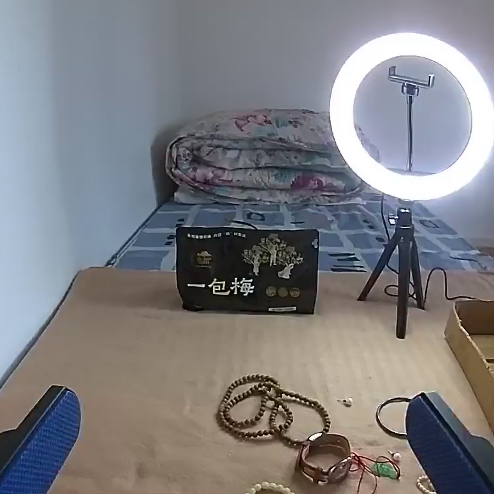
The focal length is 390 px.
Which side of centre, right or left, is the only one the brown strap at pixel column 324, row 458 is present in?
right
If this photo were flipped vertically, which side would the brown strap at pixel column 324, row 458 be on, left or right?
right
